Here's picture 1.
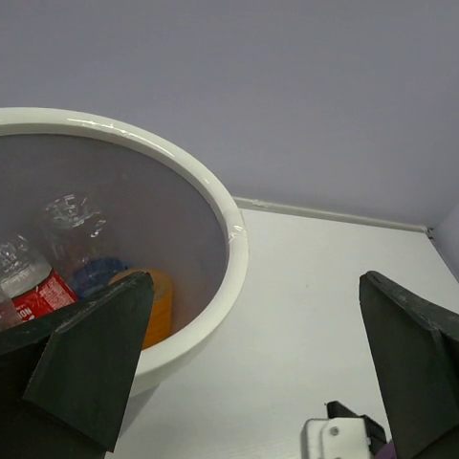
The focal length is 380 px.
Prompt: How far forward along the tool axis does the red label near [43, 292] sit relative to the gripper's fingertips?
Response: roughly 9.4 cm

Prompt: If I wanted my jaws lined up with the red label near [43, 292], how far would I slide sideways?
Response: left: 20.4 cm

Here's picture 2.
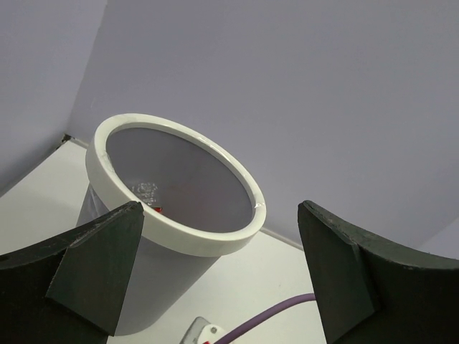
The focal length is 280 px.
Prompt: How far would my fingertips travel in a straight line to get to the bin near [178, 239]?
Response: roughly 15.0 cm

